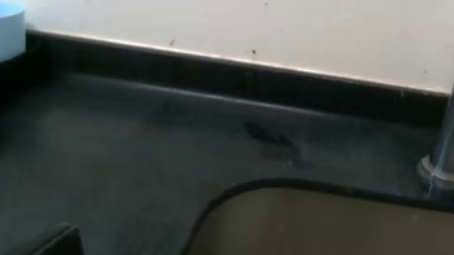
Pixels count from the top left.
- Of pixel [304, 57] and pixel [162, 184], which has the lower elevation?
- pixel [162, 184]
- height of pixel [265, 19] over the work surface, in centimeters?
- 10.4 centimetres
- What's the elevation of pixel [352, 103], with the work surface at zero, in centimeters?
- 2.3 centimetres
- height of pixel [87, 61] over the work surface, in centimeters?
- 2.6 centimetres
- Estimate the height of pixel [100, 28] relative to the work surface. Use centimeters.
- 6.3 centimetres
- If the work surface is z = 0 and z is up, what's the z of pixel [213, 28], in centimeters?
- 8.3 centimetres
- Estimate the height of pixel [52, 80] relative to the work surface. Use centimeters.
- 0.0 centimetres
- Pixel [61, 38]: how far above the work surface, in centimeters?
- 5.0 centimetres
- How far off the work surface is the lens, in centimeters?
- 24.4 centimetres
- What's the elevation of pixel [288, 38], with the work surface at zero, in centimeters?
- 8.5 centimetres
